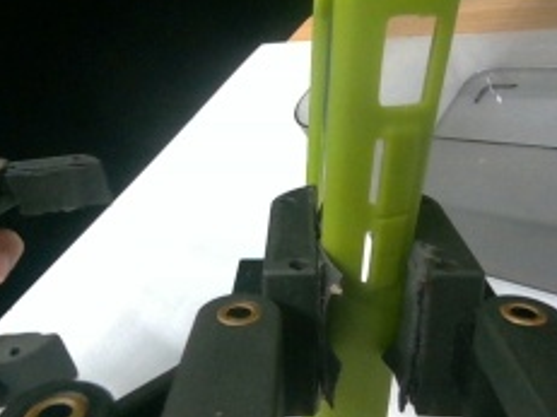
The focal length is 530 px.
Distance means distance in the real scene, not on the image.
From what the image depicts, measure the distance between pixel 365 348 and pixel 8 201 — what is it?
20.2 cm

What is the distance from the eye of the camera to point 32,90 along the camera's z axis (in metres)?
0.859

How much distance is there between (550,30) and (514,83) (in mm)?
59

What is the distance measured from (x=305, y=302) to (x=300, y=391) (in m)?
0.015

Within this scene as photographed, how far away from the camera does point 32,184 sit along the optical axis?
23.4 centimetres

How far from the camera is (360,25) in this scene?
64mm

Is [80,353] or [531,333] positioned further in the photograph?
[80,353]

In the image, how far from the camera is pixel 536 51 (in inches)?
14.03

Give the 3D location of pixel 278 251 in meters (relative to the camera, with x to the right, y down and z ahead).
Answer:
(0.000, 0.007, 0.081)

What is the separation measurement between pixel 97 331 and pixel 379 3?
14.91 inches

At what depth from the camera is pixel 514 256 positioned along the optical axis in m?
0.260

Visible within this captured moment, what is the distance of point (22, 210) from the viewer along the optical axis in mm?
238

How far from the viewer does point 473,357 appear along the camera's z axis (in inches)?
2.86

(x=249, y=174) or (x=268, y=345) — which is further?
(x=249, y=174)

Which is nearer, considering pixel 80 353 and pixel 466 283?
pixel 466 283

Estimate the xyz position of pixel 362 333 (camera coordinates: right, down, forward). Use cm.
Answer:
(1.4, 2.1, 8.8)

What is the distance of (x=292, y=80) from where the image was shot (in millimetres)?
505
